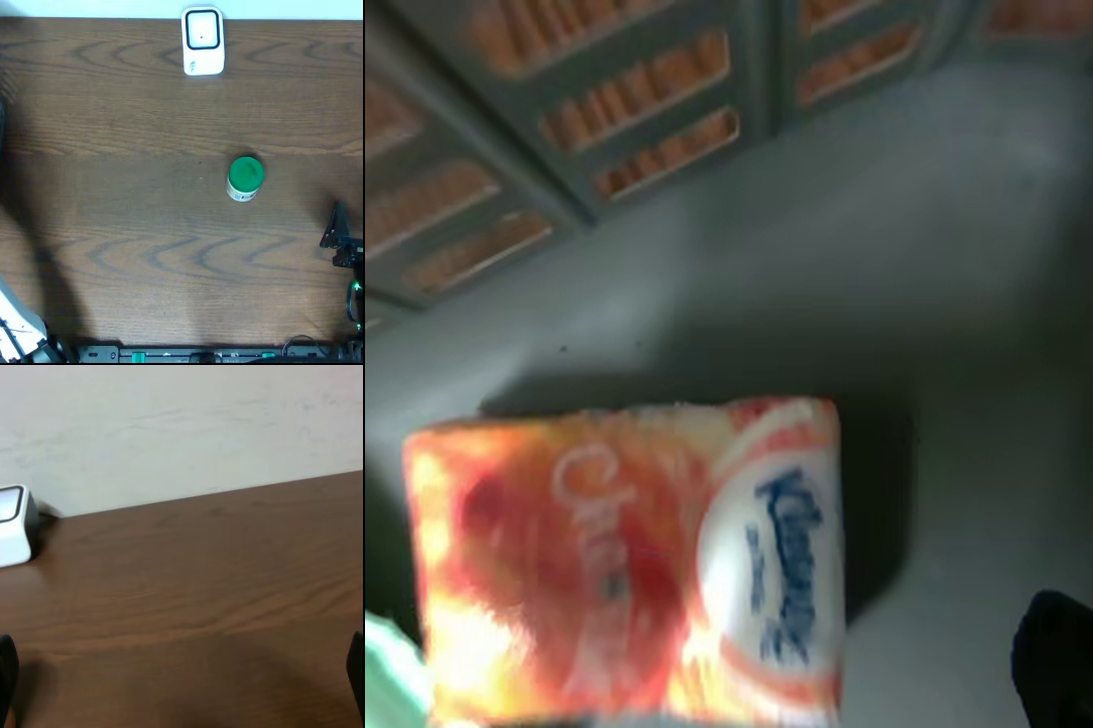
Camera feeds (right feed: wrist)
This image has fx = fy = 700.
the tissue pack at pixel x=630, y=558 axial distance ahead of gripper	1.7 centimetres
